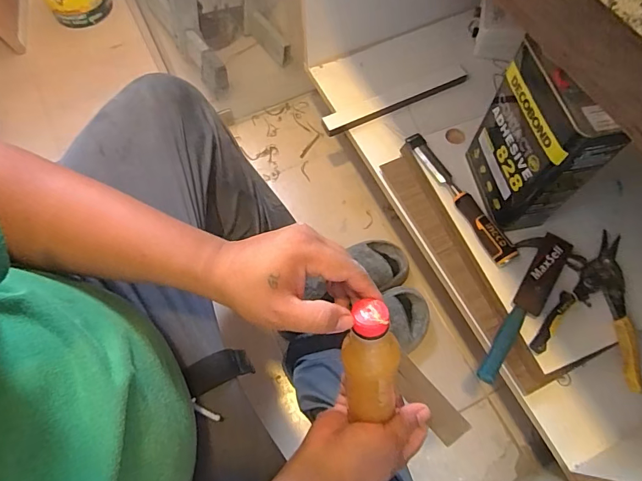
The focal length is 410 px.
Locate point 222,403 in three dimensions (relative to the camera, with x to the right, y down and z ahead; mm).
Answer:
(-102, 170, 427)

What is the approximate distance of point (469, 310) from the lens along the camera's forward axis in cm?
64.8

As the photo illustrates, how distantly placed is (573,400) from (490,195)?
33.1 centimetres

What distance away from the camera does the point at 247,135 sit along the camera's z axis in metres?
0.992

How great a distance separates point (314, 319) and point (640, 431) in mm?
581

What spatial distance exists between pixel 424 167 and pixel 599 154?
0.280 metres

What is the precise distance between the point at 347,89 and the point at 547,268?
515mm

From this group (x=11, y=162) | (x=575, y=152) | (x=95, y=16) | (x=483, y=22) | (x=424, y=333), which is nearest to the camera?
(x=11, y=162)

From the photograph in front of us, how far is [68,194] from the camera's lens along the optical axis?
328mm

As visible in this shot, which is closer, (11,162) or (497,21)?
(11,162)

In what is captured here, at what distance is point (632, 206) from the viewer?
692 mm

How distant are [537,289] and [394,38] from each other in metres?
0.633

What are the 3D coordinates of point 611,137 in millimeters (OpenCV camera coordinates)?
(323, -115, 456)

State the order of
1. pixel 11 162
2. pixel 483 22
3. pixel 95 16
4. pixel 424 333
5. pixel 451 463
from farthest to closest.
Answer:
1. pixel 95 16
2. pixel 483 22
3. pixel 424 333
4. pixel 451 463
5. pixel 11 162

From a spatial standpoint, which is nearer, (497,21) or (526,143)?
(526,143)

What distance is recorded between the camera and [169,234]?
332 millimetres

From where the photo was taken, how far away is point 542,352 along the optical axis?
0.580 meters

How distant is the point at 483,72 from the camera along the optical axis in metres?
0.893

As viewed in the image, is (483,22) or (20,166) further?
(483,22)

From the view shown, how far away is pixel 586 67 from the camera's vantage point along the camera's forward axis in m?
0.301

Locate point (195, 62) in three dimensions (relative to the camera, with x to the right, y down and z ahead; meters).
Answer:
(-0.337, -0.477, 1.102)

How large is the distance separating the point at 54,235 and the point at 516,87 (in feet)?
1.827

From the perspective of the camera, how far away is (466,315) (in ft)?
2.150
